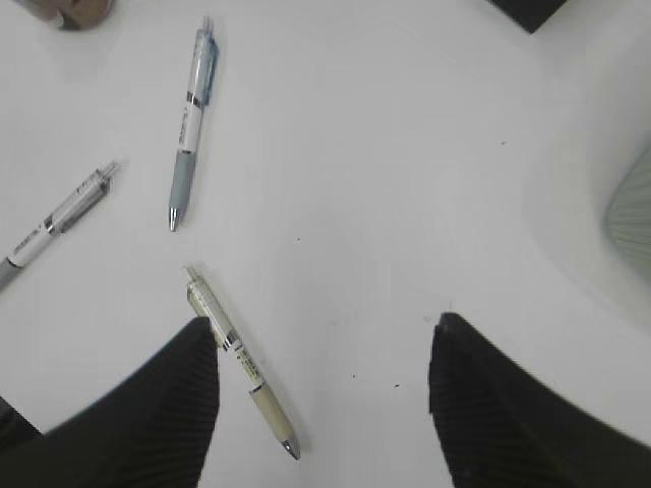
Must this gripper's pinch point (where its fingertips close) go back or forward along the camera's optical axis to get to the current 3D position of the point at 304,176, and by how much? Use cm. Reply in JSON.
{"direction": "forward", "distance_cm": 22.0}

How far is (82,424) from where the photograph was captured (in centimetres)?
7.5

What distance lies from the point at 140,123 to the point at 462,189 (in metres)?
0.224

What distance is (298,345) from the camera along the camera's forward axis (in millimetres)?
339

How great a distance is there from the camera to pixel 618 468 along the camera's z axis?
2.41 inches

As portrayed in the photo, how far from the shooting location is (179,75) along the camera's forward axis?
344 mm

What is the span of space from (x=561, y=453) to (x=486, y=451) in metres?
0.022

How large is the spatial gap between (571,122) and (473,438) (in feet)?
0.998

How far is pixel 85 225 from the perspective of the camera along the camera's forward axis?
34.3 cm

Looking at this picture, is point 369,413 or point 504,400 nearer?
point 504,400

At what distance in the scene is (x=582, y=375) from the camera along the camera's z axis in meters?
0.336

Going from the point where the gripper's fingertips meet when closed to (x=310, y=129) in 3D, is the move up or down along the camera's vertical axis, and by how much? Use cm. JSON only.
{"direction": "up", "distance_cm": 9.1}

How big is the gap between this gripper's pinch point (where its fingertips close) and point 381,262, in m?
0.222

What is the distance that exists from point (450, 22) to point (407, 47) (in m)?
0.034

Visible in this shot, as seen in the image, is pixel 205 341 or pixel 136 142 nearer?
pixel 205 341

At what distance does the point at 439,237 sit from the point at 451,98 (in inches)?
3.76

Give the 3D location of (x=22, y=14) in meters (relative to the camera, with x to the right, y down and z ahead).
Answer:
(-0.210, -0.145, 0.346)

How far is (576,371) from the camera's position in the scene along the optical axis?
0.336m

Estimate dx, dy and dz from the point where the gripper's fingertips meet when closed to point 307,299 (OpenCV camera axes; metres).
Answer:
(-0.012, 0.025, 0.218)

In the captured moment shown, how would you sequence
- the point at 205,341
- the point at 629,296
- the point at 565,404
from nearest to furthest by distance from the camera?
the point at 565,404
the point at 205,341
the point at 629,296

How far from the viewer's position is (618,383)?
33.5cm

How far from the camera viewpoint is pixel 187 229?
1.122ft

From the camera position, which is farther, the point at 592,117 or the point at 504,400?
the point at 592,117

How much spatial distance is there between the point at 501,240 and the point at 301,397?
172 millimetres

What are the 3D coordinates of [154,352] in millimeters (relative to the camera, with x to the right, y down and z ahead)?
(-118, 87, 342)

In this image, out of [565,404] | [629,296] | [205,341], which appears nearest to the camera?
[565,404]

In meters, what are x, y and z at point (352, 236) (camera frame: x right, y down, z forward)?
(0.017, 0.008, 0.340)
